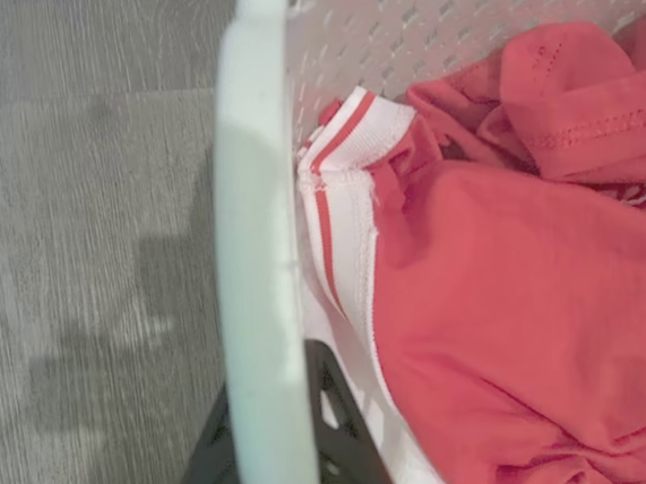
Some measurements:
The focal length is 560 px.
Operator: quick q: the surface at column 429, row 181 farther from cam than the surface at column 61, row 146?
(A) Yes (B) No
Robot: B
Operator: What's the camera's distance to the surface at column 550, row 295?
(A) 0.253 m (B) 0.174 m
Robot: B
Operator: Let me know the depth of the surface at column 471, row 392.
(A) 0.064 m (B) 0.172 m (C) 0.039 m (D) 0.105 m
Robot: B
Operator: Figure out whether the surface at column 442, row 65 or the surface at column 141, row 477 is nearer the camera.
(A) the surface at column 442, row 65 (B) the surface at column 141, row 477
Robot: A
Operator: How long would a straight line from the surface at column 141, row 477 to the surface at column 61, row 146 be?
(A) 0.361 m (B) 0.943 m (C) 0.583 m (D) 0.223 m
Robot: D
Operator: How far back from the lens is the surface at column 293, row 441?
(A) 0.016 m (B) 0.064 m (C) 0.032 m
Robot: B
